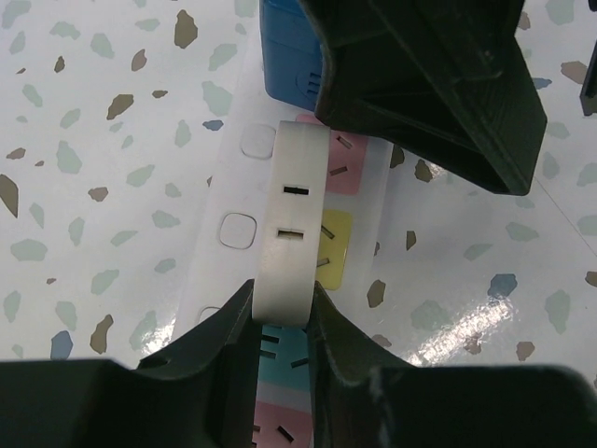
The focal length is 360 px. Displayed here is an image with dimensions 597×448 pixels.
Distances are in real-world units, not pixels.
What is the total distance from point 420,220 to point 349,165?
0.166ft

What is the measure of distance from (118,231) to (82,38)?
4.77 inches

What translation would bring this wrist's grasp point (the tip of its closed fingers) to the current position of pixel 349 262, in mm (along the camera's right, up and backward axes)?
(27, 9, -8)

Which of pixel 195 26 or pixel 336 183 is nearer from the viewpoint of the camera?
pixel 336 183

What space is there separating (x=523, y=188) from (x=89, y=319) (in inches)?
7.89

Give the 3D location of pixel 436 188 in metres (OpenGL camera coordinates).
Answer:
(0.068, 0.020, -0.187)

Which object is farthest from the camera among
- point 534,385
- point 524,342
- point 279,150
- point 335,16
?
point 524,342

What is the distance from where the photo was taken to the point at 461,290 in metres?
0.18

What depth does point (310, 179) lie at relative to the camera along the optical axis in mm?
110

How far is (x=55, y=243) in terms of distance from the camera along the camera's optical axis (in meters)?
0.19

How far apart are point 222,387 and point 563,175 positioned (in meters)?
0.20

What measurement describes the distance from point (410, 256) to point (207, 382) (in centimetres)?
13.9

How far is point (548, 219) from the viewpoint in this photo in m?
0.18

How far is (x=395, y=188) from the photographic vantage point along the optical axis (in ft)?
0.62

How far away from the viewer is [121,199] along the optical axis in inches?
7.72

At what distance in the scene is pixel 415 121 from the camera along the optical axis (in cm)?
9.5

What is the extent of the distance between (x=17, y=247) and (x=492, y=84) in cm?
23.3

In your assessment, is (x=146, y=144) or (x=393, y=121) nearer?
(x=393, y=121)

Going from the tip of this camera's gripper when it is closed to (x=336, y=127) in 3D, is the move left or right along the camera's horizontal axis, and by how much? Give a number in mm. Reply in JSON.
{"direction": "right", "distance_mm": 20}

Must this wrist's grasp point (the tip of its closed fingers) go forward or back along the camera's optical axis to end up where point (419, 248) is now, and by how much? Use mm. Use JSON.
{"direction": "forward", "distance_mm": 34}

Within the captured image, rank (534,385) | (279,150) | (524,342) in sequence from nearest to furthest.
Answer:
1. (534,385)
2. (279,150)
3. (524,342)

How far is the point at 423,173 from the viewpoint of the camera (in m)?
0.19

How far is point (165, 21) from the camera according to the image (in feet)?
0.70

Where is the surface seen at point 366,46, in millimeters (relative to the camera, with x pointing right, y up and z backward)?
(14, 40, -80)

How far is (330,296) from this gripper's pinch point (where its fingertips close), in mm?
21

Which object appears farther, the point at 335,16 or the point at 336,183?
the point at 336,183

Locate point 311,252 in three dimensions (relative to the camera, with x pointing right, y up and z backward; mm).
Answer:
(2, -8, -108)
